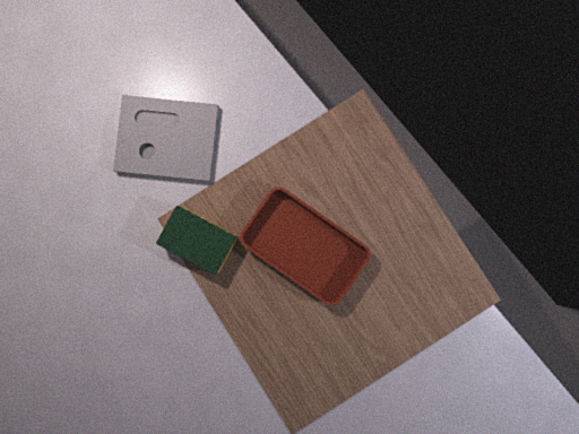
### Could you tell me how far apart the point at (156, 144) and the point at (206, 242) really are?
Approximately 18.9cm.

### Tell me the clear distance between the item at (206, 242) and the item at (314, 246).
Approximately 0.6cm.

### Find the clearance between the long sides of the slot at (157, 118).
Approximately 2.5cm.

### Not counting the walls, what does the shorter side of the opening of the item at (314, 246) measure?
Approximately 10.7cm.

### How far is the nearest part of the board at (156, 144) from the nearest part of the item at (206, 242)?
Approximately 4.8cm.

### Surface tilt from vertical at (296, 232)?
Approximately 90°.

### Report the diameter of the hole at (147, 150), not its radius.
Approximately 2.8cm.

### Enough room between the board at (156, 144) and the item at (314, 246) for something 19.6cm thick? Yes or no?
No.

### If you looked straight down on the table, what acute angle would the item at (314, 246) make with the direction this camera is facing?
Approximately 54°.

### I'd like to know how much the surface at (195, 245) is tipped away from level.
Approximately 0°.

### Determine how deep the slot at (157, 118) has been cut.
Approximately 0.6cm.

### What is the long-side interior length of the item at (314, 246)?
Approximately 18.8cm.

